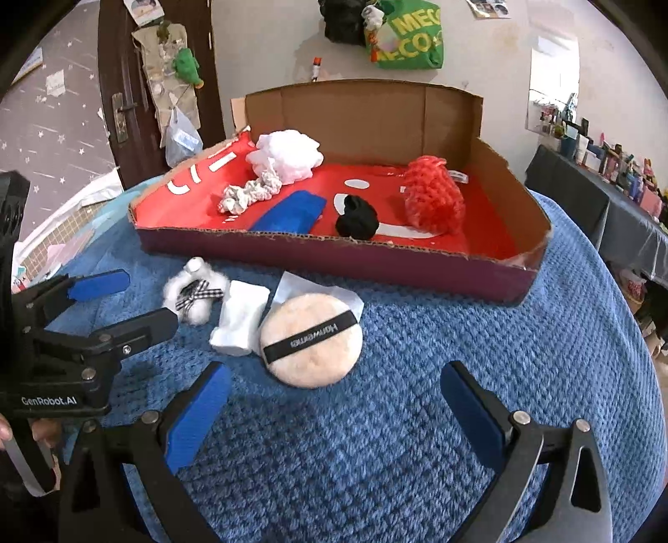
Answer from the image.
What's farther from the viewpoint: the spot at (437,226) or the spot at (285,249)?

The spot at (437,226)

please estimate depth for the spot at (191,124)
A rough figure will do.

37 inches

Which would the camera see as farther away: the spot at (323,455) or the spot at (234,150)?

The spot at (234,150)

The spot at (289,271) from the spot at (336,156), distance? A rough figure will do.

10 inches

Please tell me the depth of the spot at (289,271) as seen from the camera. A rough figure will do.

7 inches

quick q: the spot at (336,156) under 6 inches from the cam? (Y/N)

N

